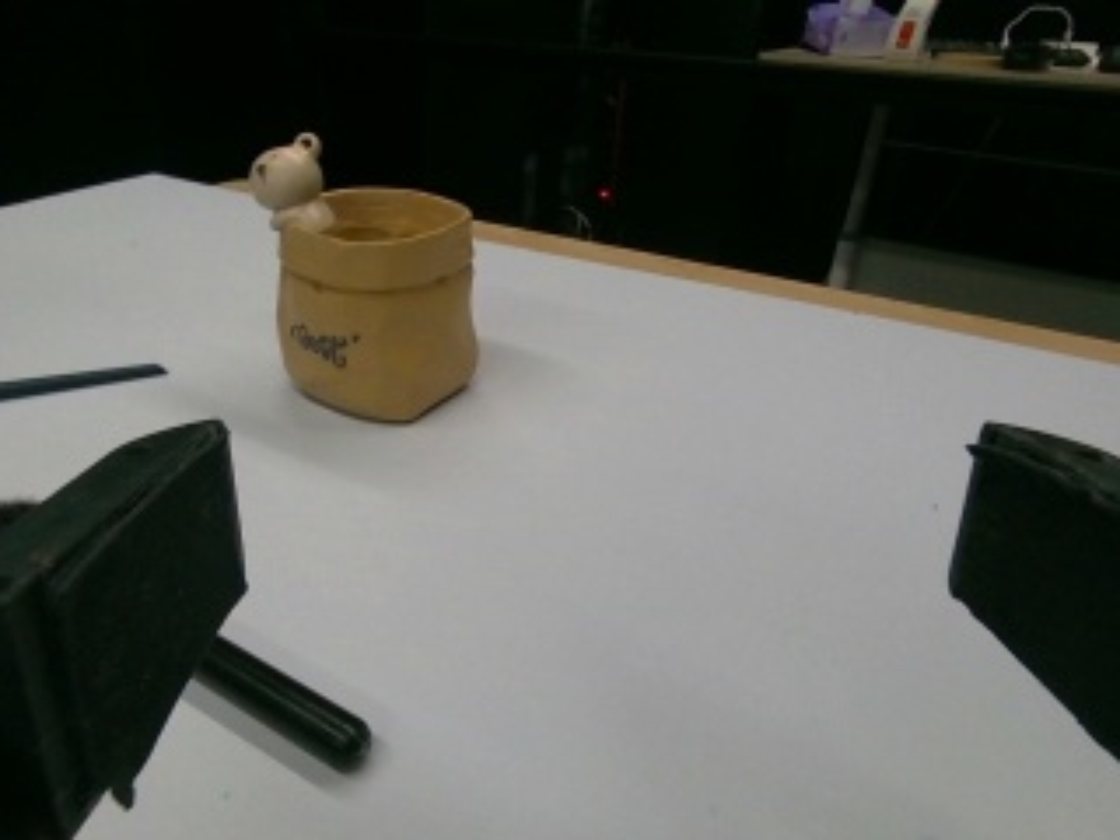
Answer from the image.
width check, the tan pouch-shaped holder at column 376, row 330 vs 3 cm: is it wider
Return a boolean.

true

